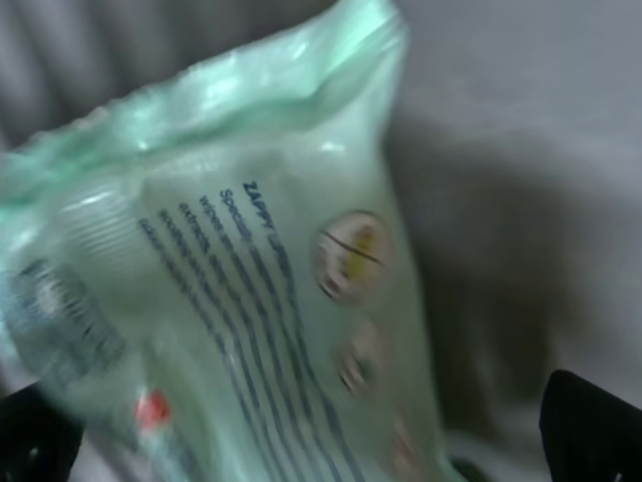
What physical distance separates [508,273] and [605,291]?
0.065ft

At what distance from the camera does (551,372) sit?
101 millimetres

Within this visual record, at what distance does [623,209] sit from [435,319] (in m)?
0.043

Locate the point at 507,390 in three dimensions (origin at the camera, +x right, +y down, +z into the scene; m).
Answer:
(0.044, 0.035, 0.104)

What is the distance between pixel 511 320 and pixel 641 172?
0.039 m

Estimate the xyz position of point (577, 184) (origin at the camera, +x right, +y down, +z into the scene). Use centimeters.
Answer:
(5.0, -1.1, 8.7)

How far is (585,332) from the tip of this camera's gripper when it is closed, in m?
0.064

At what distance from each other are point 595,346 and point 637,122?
4.8 cm

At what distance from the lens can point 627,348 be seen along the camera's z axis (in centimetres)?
9.7

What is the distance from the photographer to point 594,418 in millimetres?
75

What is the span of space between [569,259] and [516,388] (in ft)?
0.111

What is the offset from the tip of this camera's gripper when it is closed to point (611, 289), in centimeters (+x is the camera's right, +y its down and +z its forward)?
(6.5, -2.4, -0.3)

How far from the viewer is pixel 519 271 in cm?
9.4

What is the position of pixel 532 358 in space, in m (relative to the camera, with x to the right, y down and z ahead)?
(0.048, 0.027, 0.100)

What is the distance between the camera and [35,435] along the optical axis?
76 mm

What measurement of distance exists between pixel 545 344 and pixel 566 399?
1.9 centimetres

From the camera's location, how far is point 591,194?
0.087 m

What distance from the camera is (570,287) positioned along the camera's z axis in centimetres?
9.3

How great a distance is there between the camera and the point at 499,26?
79mm

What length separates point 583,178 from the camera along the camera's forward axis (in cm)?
8.6
